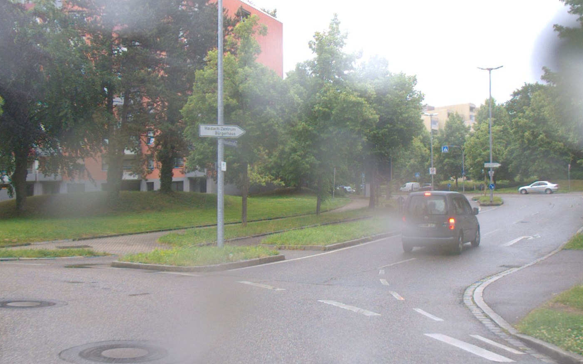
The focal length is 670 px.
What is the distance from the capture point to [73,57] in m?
40.9

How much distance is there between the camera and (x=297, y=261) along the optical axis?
60.0 feet

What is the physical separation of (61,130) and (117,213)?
6105 mm

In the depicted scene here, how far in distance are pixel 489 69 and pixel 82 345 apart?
51.6 metres

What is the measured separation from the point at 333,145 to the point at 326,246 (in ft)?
68.0

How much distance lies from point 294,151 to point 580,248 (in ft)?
64.2

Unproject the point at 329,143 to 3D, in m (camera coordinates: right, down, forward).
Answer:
(2.16, -2.11, 38.73)

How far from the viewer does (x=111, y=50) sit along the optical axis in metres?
42.4

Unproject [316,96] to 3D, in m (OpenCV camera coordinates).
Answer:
(1.43, -4.79, 39.78)

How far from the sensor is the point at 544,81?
24.1 meters

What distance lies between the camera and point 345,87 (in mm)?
39407

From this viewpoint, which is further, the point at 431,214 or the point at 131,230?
the point at 131,230

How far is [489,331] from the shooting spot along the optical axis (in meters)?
8.48

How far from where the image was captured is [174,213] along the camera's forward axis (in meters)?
42.3

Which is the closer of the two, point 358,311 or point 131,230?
point 358,311

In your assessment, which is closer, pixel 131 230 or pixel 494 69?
pixel 131 230

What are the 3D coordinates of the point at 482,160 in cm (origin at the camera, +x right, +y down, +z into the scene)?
(1787, -196, 6384)

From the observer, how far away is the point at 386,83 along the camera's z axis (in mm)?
47687

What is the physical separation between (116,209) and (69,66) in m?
9.06

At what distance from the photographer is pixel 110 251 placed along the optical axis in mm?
24760

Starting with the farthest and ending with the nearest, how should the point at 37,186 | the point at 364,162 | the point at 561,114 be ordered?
1. the point at 37,186
2. the point at 364,162
3. the point at 561,114

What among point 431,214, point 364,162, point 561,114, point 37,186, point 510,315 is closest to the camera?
point 510,315

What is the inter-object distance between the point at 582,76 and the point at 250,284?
52.6 ft
